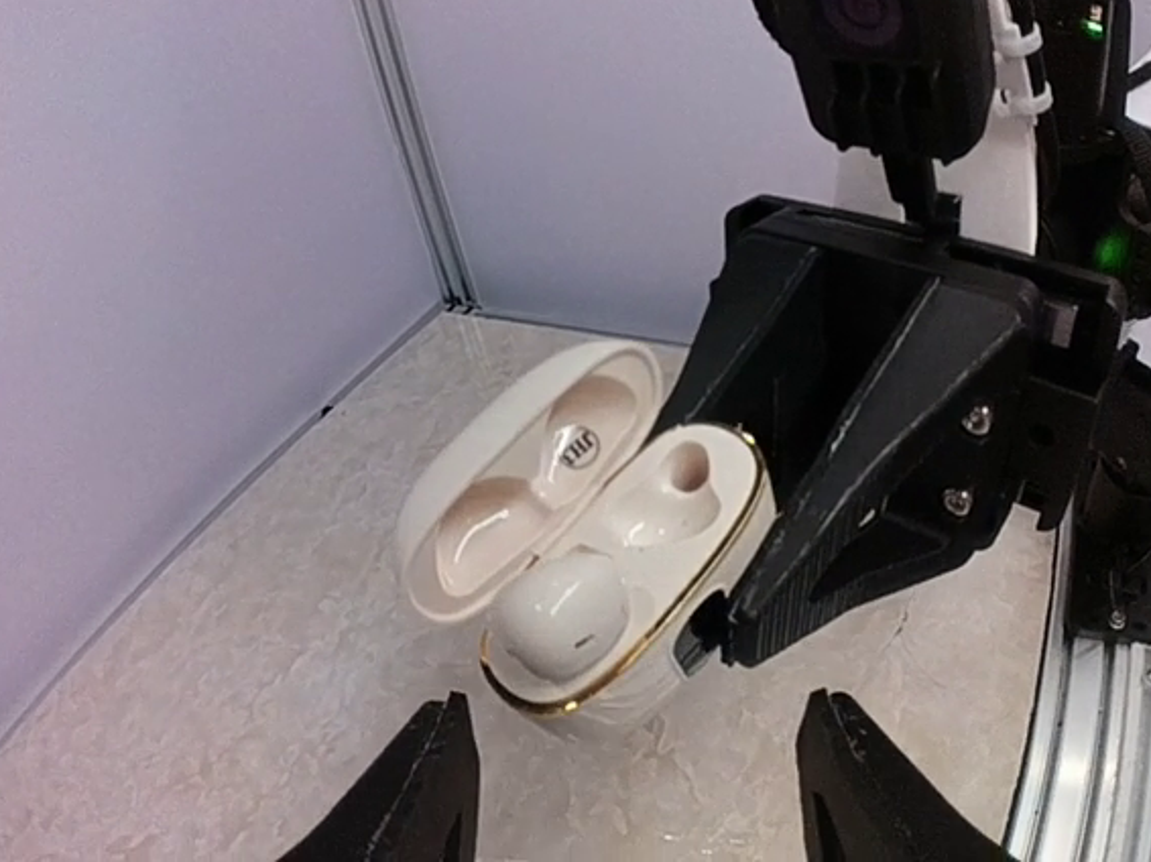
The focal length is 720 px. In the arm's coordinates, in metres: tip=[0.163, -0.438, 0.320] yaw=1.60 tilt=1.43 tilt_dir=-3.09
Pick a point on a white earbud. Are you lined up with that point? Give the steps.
White earbud: pixel (564, 612)
Going straight down, the gripper lands at: (635, 730)
Error right in the image ~ -0.006 m
Error up in the image ~ 0.006 m
Image right, in the arm's axes = (cos(yaw), sin(yaw)) = (cos(1.60), sin(1.60)) = (-0.029, 1.000)
Image up, in the arm's axes = (-sin(yaw), cos(yaw)) = (-1.000, -0.029)
Move = error right * image right + error up * image up = -0.006 * (-0.029, 1.000) + 0.006 * (-1.000, -0.029) = (-0.006, -0.006) m
New position = tip + move = (0.163, -0.438) + (-0.006, -0.006) = (0.157, -0.444) m
Distance to move = sqrt((-0.006)**2 + (-0.006)**2) = 0.008 m
Lined up (within 0.02 m)? 0.008 < 0.02, so yes
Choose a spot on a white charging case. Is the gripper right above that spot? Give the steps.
White charging case: pixel (550, 476)
Going straight down, the gripper lands at: (635, 730)
Error right in the image ~ -0.009 m
Error up in the image ~ 0.030 m
Image right, in the arm's axes = (cos(yaw), sin(yaw)) = (cos(1.60), sin(1.60)) = (-0.029, 1.000)
Image up, in the arm's axes = (-sin(yaw), cos(yaw)) = (-1.000, -0.029)
Move = error right * image right + error up * image up = -0.009 * (-0.029, 1.000) + 0.030 * (-1.000, -0.029) = (-0.030, -0.010) m
New position = tip + move = (0.163, -0.438) + (-0.030, -0.010) = (0.133, -0.448) m
Distance to move = sqrt((-0.030)**2 + (-0.010)**2) = 0.032 m
Lined up (within 0.02 m)? 0.032 >= 0.02, so no
